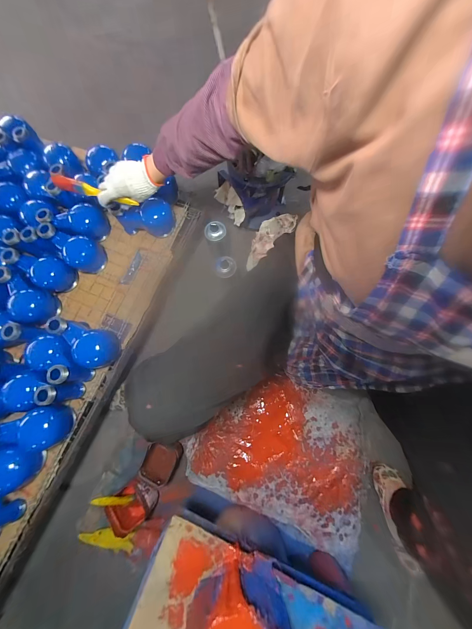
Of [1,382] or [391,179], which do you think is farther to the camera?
[1,382]

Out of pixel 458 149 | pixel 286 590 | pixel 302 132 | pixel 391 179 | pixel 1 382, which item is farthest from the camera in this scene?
pixel 1 382

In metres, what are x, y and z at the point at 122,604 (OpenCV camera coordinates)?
(-0.309, 0.773, 0.691)

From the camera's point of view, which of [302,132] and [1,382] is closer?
[302,132]

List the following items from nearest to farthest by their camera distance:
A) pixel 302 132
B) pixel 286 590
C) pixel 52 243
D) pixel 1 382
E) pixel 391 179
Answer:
pixel 391 179, pixel 302 132, pixel 286 590, pixel 1 382, pixel 52 243

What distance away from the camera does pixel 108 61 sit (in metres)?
0.945

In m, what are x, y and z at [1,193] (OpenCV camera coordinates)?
(-0.672, -0.351, 0.637)

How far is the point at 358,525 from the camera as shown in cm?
65.2

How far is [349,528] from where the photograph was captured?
0.642 m

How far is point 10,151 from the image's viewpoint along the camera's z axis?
0.646 m

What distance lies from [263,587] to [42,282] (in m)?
0.759

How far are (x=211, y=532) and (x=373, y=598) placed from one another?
0.545m

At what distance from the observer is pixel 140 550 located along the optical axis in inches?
23.03

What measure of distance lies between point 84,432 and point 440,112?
2.524 feet

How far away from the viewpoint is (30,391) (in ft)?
1.791

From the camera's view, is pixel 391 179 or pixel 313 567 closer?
pixel 391 179

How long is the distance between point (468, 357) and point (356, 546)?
2.191 feet

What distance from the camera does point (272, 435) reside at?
67.0 cm

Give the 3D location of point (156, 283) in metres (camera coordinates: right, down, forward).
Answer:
(-0.237, -0.098, 0.688)

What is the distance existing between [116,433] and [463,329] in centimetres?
80.2

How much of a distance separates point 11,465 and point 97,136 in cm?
160.1

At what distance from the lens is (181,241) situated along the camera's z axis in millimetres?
699

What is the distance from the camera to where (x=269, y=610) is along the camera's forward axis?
0.357 metres
